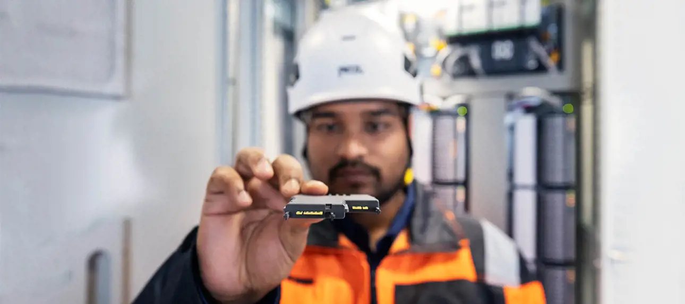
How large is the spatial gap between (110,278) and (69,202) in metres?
0.13

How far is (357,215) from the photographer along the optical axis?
2.46 feet

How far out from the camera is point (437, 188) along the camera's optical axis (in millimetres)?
1006

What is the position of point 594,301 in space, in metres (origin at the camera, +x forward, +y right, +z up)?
(0.86, 0.60, -0.36)

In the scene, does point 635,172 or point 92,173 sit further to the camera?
point 635,172

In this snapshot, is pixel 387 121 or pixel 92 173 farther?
pixel 387 121

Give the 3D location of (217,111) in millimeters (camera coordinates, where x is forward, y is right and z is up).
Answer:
(660, -228, 74)

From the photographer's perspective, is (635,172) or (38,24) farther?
(635,172)

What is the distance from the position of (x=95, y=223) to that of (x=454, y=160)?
2.69 feet

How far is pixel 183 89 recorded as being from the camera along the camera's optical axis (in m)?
0.57

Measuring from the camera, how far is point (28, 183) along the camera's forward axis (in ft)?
1.42

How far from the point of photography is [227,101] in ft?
2.23

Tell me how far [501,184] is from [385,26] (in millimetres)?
550

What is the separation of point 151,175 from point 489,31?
91cm

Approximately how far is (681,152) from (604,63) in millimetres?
241

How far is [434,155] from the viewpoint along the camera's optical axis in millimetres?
998

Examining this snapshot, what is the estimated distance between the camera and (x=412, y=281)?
669 mm

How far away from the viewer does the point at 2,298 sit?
426 millimetres

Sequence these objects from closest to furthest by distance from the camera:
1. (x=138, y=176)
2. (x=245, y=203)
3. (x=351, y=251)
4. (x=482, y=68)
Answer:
(x=245, y=203) < (x=138, y=176) < (x=351, y=251) < (x=482, y=68)

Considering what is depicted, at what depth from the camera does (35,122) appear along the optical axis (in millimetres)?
432

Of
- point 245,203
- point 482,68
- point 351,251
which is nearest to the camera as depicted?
point 245,203

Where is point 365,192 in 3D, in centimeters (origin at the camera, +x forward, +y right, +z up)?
(69, 4, -8)

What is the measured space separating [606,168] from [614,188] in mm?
44
